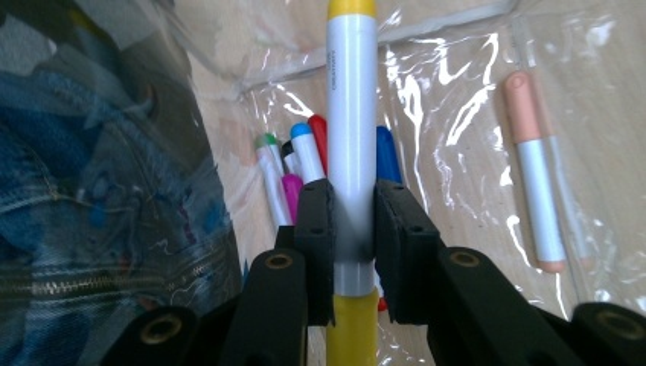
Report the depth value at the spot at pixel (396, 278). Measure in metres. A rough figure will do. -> About 0.08 m.
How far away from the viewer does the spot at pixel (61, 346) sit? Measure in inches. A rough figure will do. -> I'd estimate 7 in.
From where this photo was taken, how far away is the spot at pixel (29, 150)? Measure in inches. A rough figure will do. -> Looks like 8 in.
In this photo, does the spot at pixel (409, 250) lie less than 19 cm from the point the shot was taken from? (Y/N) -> Y.
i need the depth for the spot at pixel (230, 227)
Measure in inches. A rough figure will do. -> Roughly 10 in.
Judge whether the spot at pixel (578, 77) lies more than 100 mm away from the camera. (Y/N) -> Y.
